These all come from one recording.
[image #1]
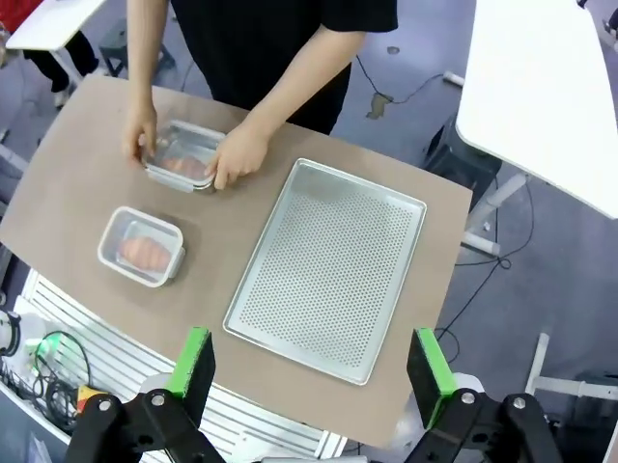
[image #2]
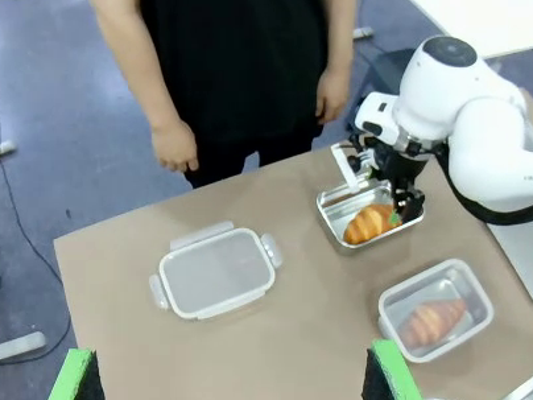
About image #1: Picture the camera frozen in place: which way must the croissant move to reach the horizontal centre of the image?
right
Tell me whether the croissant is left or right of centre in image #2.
right
